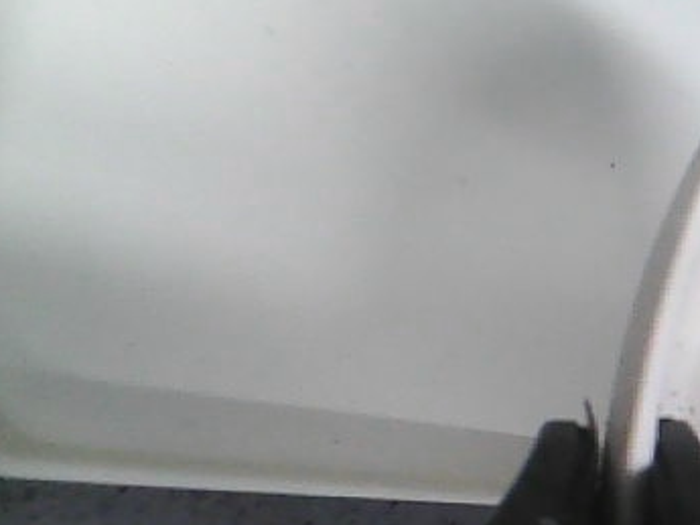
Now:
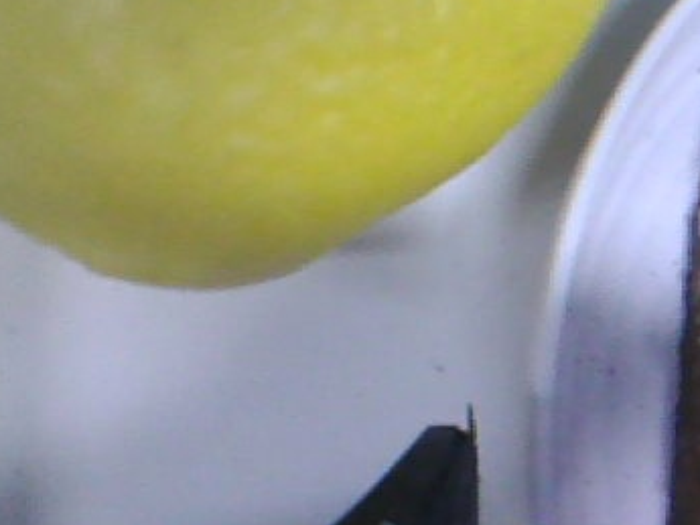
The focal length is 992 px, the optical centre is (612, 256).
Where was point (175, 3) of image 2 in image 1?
out of view
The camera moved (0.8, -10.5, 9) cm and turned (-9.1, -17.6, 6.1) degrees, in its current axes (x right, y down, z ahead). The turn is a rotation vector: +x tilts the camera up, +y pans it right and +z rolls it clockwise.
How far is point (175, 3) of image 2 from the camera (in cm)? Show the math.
In image 1: out of view, so can't triangulate
Depth ≈ 9.3 cm
